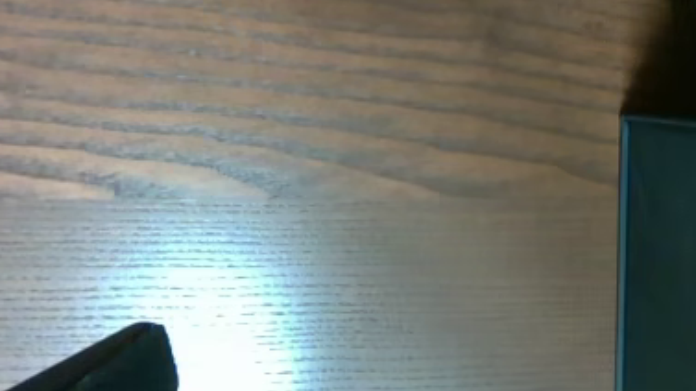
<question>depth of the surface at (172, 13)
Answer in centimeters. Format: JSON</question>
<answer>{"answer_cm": 24.4}</answer>
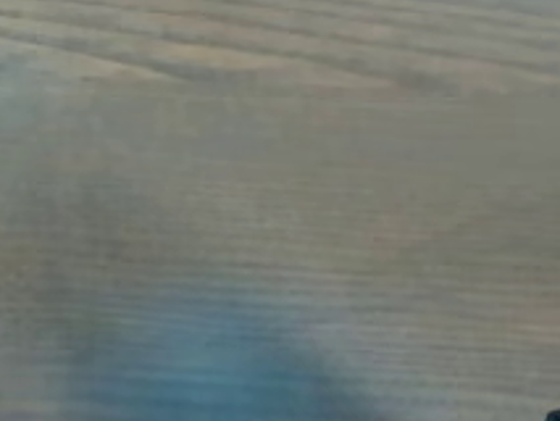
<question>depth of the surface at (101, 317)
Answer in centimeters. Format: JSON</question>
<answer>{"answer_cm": 24.6}</answer>
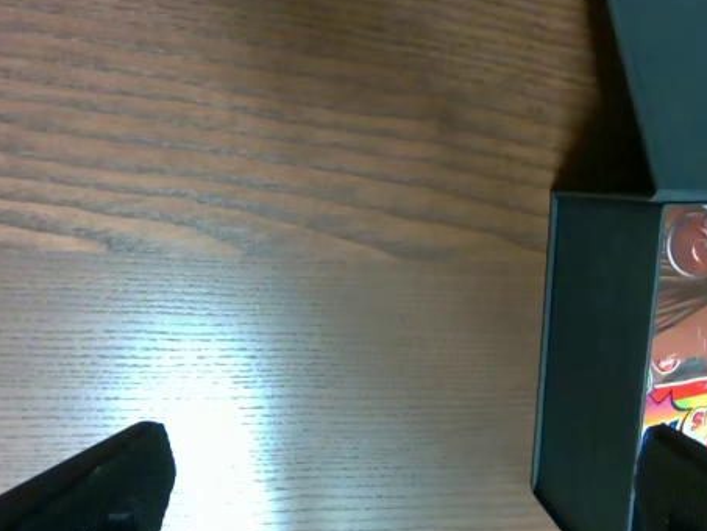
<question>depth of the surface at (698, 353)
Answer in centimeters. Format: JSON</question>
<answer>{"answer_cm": 22.6}</answer>
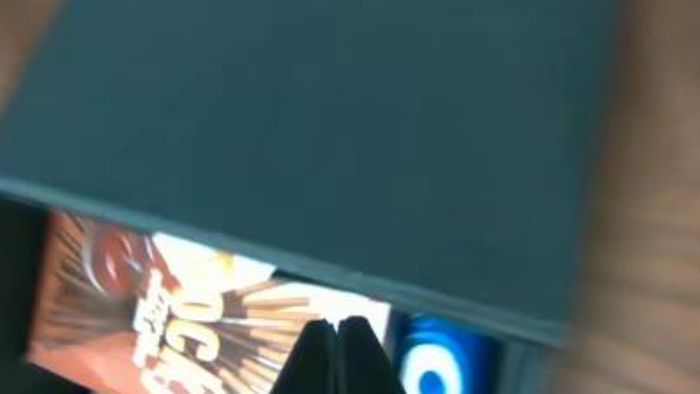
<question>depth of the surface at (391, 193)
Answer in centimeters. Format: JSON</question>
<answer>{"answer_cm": 15.8}</answer>
